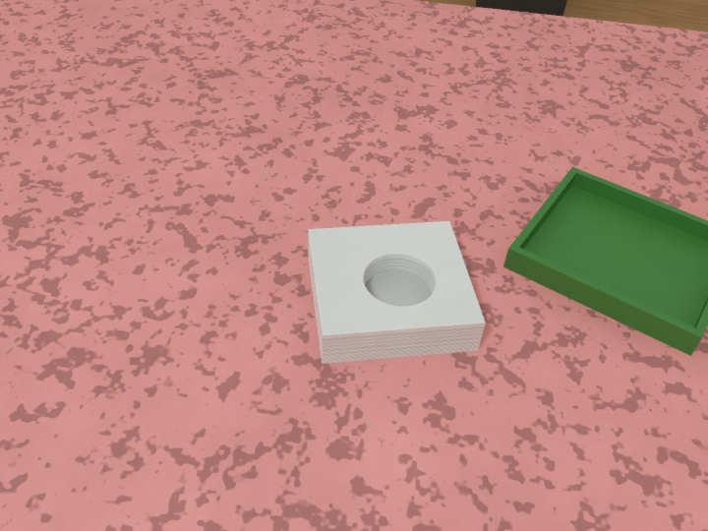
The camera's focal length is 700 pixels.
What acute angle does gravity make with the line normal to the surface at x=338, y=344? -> about 90°
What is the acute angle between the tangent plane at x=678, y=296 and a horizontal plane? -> about 0°
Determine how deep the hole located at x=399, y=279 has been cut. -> about 12 mm
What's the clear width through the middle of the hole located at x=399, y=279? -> about 36 mm
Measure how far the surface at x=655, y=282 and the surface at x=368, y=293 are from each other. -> about 158 mm
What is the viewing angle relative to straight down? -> about 45°
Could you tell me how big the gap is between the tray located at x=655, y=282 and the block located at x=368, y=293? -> about 29 mm
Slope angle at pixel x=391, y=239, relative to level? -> about 0°
